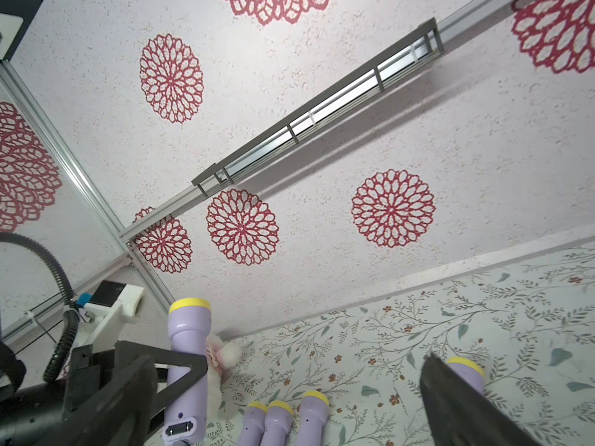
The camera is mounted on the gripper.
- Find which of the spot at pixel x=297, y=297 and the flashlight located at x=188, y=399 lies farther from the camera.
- the spot at pixel x=297, y=297
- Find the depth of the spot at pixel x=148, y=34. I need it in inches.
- 22.5 in
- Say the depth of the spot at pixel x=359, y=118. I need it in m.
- 0.549 m
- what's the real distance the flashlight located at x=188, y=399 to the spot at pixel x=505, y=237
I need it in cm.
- 62.5 cm
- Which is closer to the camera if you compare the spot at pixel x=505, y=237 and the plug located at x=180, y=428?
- the plug located at x=180, y=428
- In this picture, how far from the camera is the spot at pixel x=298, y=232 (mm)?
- 677 mm
